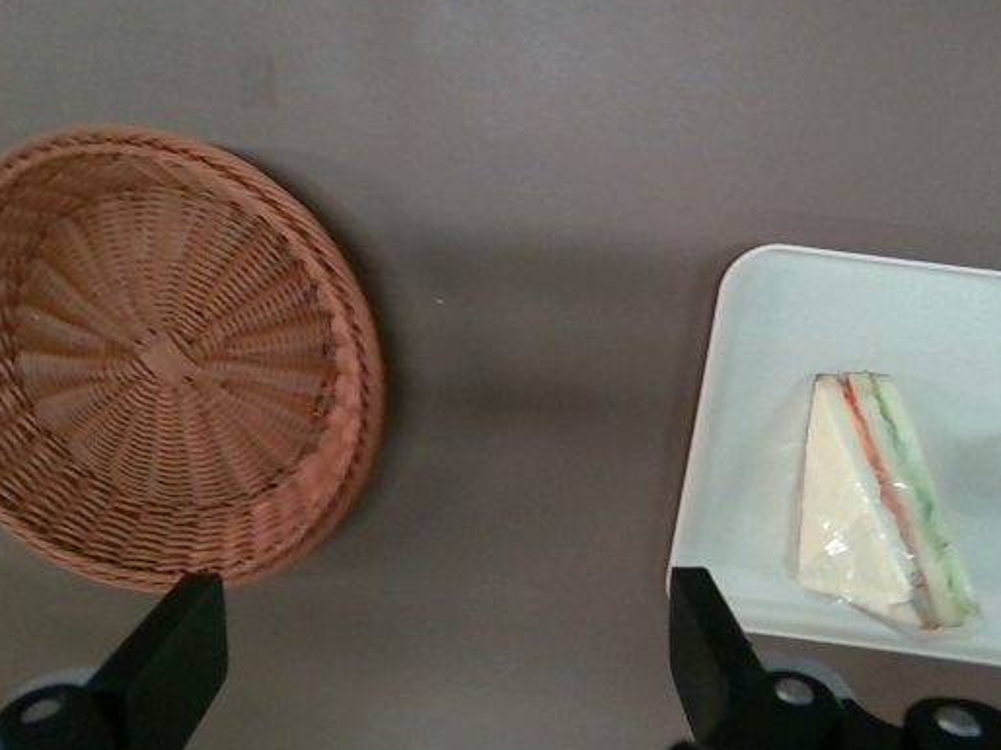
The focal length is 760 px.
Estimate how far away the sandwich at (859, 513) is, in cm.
42.1
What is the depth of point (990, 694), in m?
0.523
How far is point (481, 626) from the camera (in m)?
0.538
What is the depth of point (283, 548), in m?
0.469
